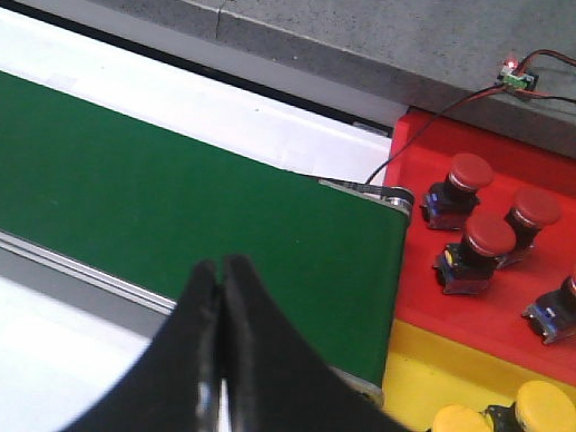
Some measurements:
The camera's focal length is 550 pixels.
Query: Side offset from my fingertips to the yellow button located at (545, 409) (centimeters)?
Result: 20.2cm to the right
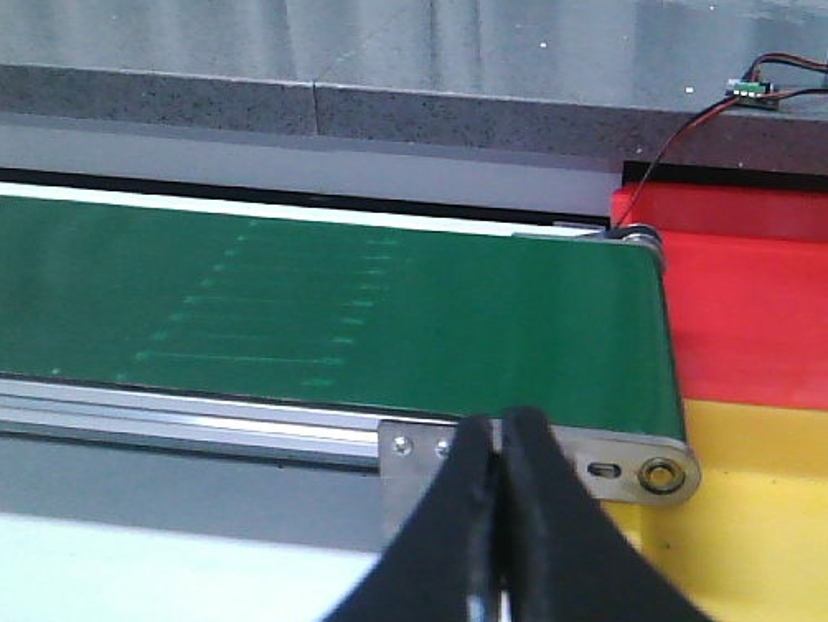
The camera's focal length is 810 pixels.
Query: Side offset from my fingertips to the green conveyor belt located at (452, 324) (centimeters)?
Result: 2.2cm to the left
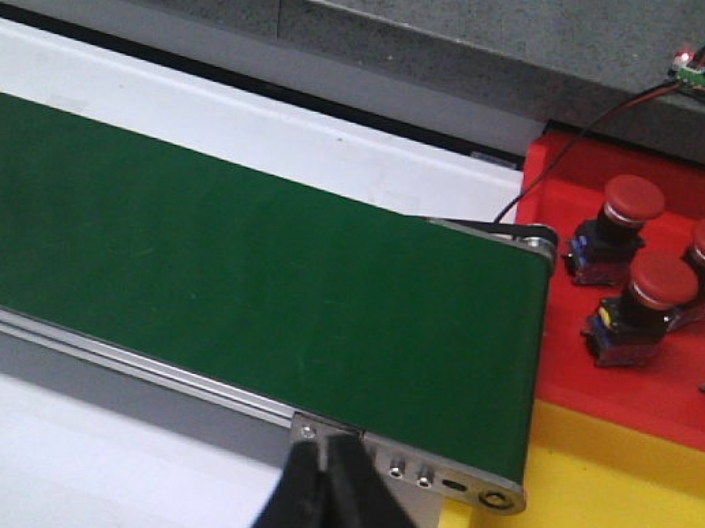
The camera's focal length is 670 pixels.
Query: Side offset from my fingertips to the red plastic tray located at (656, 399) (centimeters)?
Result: 20.6cm to the right
